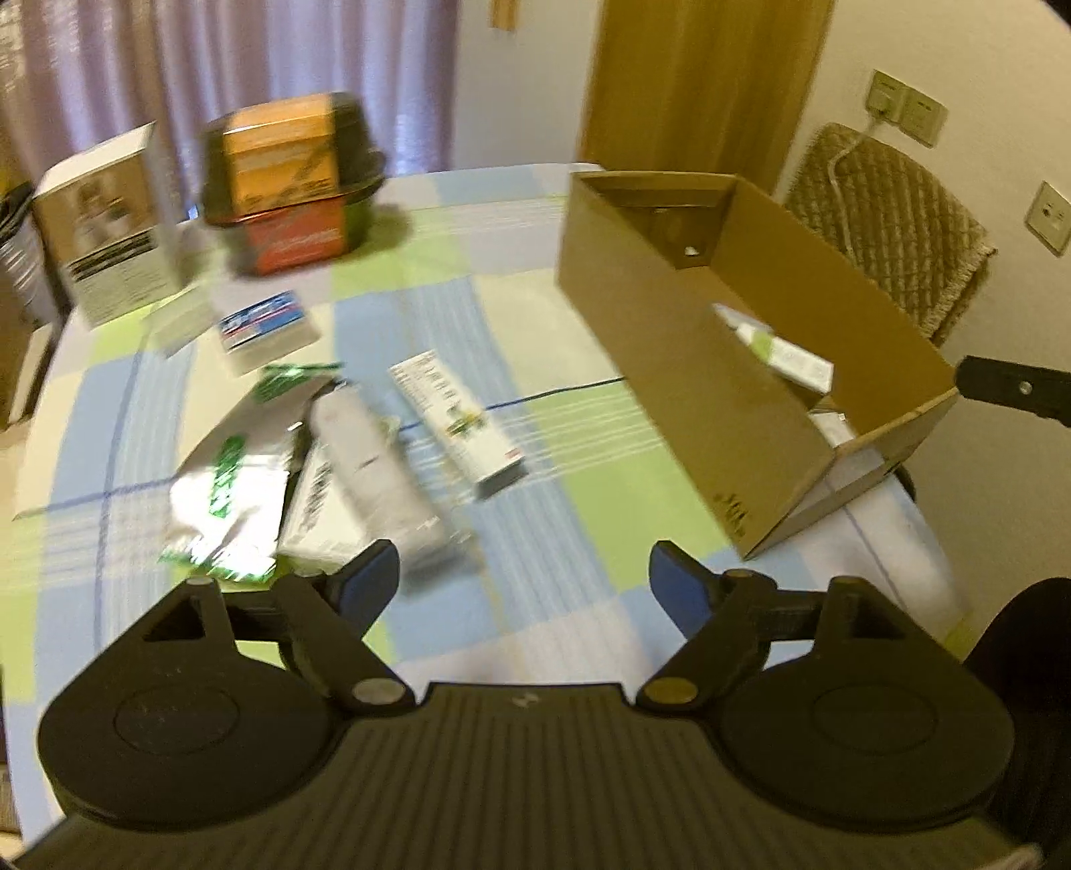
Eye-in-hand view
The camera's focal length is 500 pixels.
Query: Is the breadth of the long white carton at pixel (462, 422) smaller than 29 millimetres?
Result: no
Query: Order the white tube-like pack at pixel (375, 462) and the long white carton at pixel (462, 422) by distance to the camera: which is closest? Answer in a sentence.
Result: Of the white tube-like pack at pixel (375, 462) and the long white carton at pixel (462, 422), nearest the camera position is the white tube-like pack.
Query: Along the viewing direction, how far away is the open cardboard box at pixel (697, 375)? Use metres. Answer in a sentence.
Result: The camera is separated from the open cardboard box at pixel (697, 375) by 0.324 metres.
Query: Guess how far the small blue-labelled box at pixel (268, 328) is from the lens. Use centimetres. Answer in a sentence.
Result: Relative to the camera, the small blue-labelled box at pixel (268, 328) sits at a depth of 38.5 centimetres.
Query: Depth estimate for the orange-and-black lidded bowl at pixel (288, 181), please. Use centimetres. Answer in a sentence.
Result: The estimated depth of the orange-and-black lidded bowl at pixel (288, 181) from the camera is 39.4 centimetres.
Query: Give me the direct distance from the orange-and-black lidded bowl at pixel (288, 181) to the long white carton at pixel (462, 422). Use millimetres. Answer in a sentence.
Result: A straight line from the orange-and-black lidded bowl at pixel (288, 181) to the long white carton at pixel (462, 422) would be 295 millimetres long.
